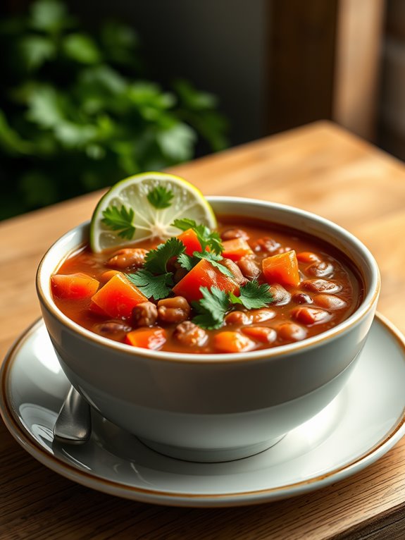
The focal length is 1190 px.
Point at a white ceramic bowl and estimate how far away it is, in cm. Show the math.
Position in the image: (214, 383)
Endpoints: (73, 383), (366, 335)
Apparent size = sqrt((366 - 73)^2 + (383 - 335)^2) = 297 px
Actual size ≈ 11.8 cm
Depth = focal length * actual size / apparent size = 1190 * 11.8 / 297 = 47.3 cm
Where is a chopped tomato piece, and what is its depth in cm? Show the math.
Position in the image: (203, 280)
Endpoints: (173, 287), (232, 279)
Apparent size = sqrt((232 - 173)^2 + (287 - 279)^2) = 60 px
Actual size ≈ 2.5 cm
Depth = focal length * actual size / apparent size = 1190 * 2.5 / 60 = 49.6 cm
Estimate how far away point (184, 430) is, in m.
0.48
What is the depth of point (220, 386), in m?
0.46
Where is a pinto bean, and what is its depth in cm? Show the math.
Position in the image: (127, 258)
Endpoints: (106, 263), (147, 252)
Apparent size = sqrt((147 - 106)^2 + (263 - 252)^2) = 42 px
Actual size ≈ 2.0 cm
Depth = focal length * actual size / apparent size = 1190 * 2.0 / 42 = 56.7 cm
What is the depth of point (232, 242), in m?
0.56
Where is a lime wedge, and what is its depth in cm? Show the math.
Position in the image: (146, 210)
Endpoints: (90, 224), (203, 196)
Apparent size = sqrt((203 - 90)^2 + (224 - 196)^2) = 116 px
Actual size ≈ 5.7 cm
Depth = focal length * actual size / apparent size = 1190 * 5.7 / 116 = 58.5 cm
